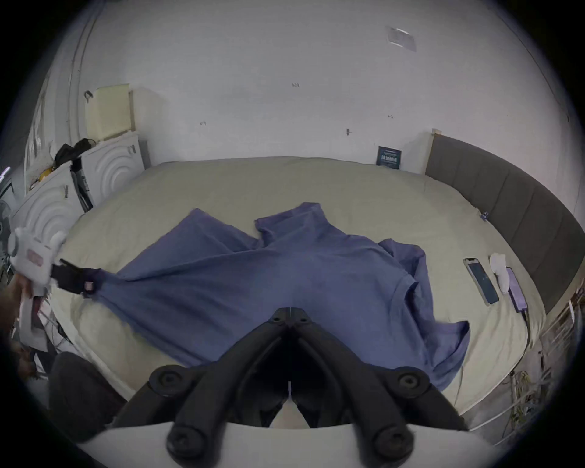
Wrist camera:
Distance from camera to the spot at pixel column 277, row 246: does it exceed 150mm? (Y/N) Y
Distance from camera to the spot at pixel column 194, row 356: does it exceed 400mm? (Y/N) N
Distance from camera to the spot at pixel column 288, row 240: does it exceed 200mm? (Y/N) Y
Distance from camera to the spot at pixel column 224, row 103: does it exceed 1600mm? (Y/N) N
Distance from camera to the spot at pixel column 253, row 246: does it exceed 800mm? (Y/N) N
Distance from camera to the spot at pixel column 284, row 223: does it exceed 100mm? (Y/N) Y
